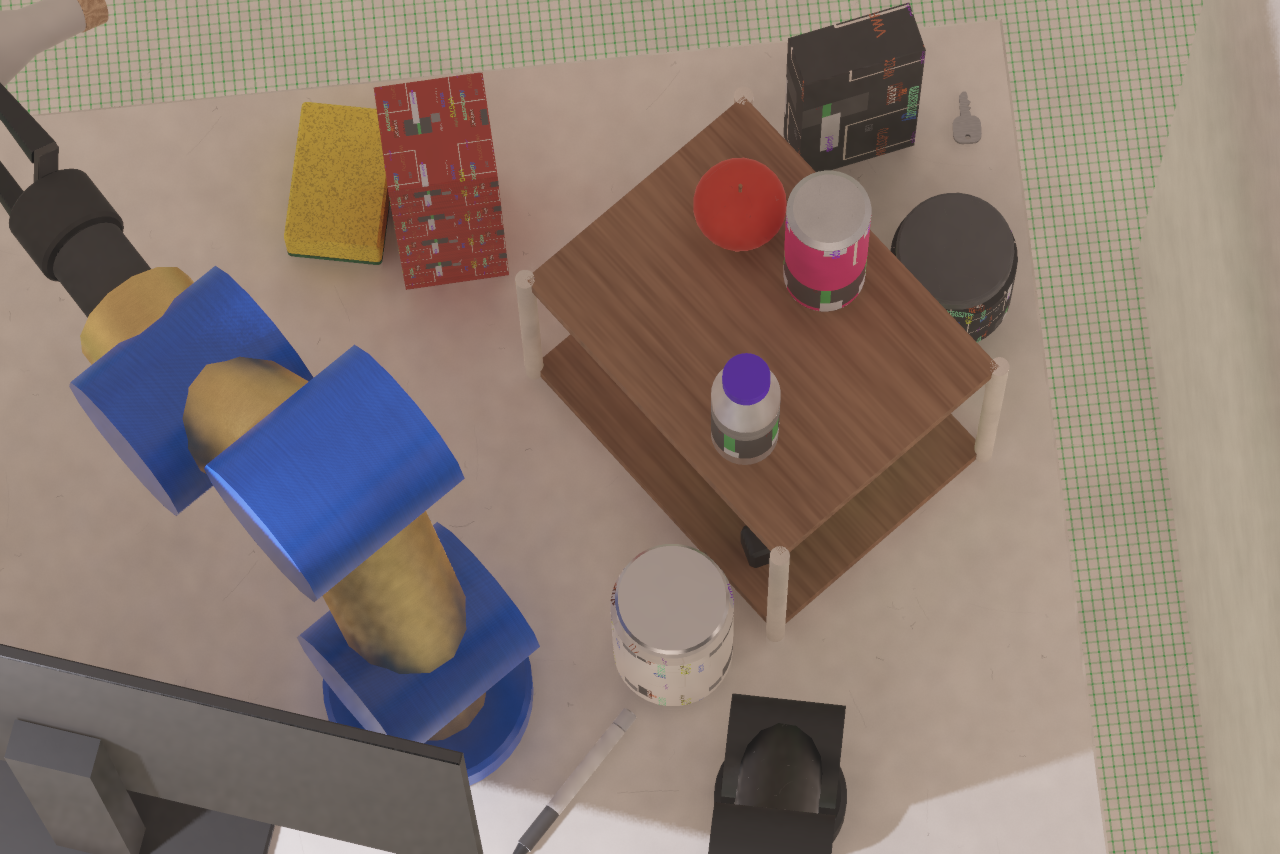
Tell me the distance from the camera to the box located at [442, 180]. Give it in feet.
11.0

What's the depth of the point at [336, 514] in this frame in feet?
10.0

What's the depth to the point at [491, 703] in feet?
11.3

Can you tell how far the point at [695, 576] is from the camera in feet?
11.0

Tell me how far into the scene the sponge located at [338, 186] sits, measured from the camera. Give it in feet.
11.6

